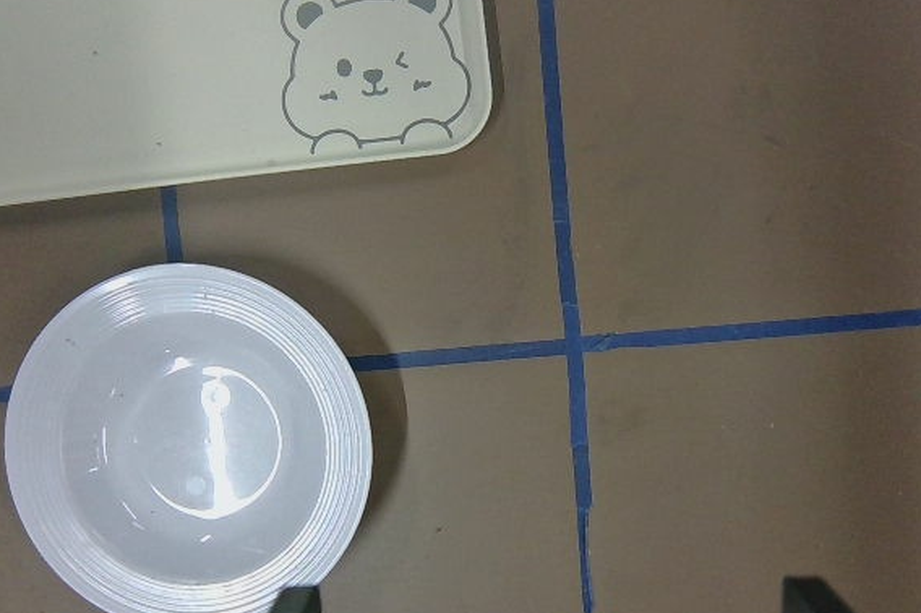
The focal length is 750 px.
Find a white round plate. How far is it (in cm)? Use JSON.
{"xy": [190, 448], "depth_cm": 48.2}
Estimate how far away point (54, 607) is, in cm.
50.1
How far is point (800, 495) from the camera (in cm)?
47.4
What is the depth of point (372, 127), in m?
0.47
